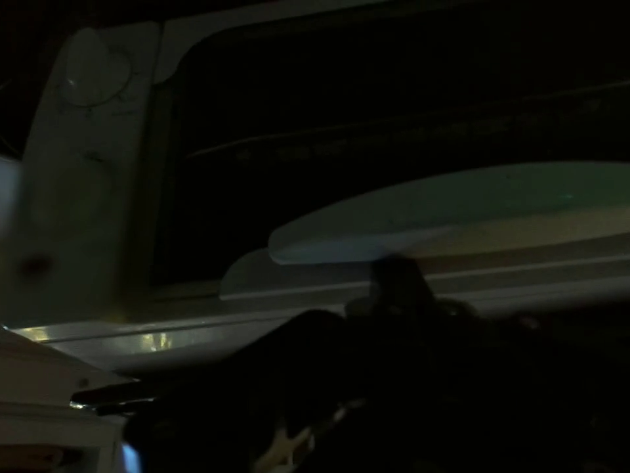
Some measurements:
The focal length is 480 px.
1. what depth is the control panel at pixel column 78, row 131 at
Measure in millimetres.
235 mm.
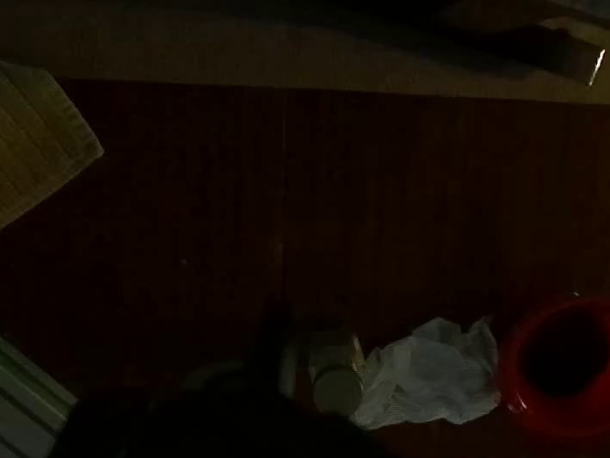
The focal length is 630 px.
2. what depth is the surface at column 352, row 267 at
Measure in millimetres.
601 mm.
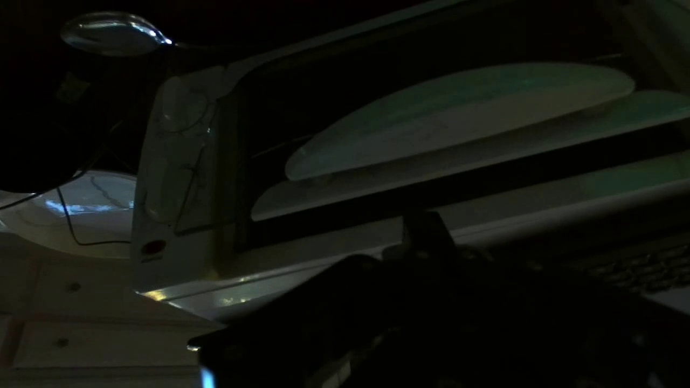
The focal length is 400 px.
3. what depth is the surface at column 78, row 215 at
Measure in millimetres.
457 mm.
